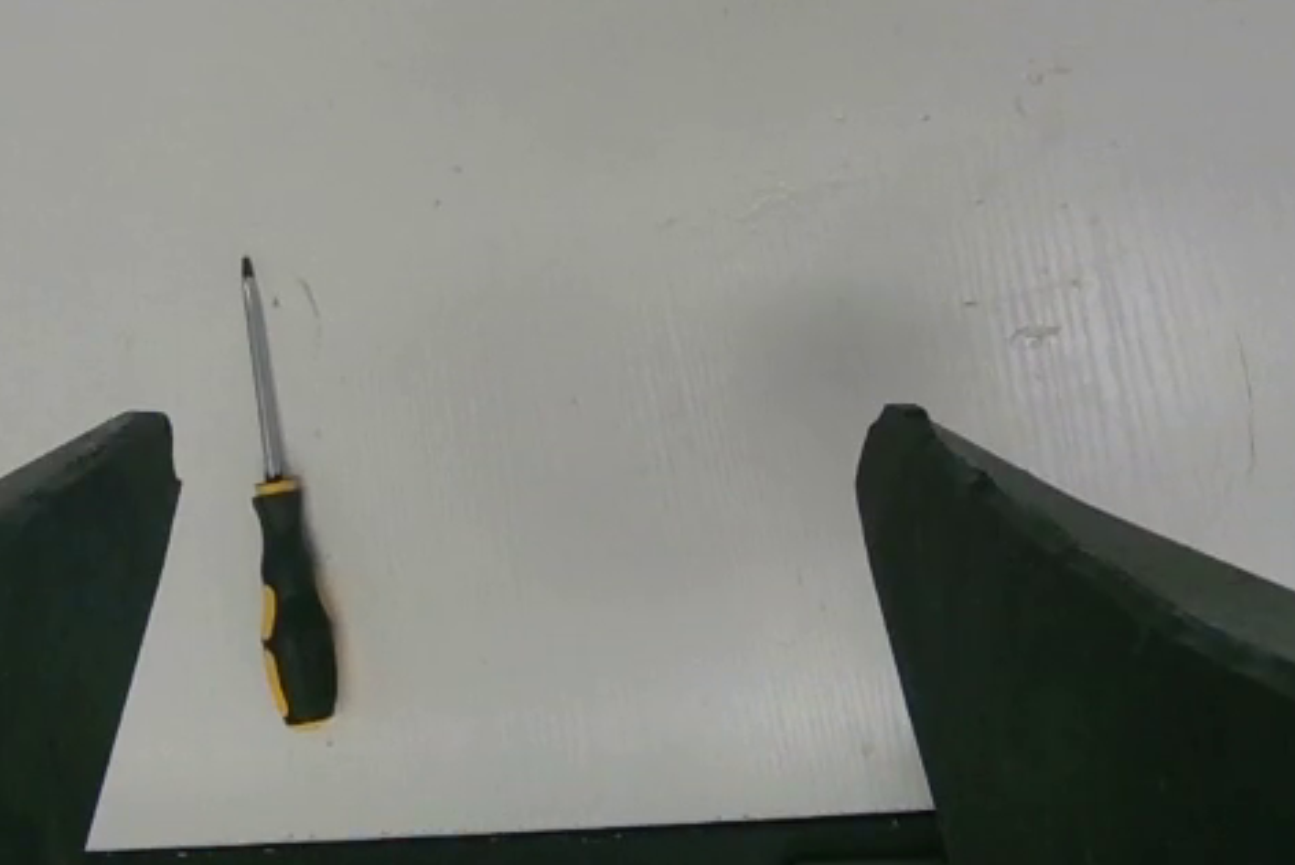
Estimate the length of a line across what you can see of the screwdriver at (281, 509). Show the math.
Physical size ≈ 19.8 cm
Edges: (250, 261), (308, 724)
Size in the image = sqrt((308 - 250)^2 + (724 - 261)^2) = 467 px
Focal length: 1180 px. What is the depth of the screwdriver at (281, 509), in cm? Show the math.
Depth = focal length * physical size / size in the image = 1180 * 19.8 / 467 = 50.0 cm
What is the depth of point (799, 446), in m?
0.450
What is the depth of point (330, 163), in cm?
51.3
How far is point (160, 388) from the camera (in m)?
0.537
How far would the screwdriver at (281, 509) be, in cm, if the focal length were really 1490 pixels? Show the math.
Depth = focal length * physical size / size in the image = 1490 * 19.8 / 467 = 63.2 cm
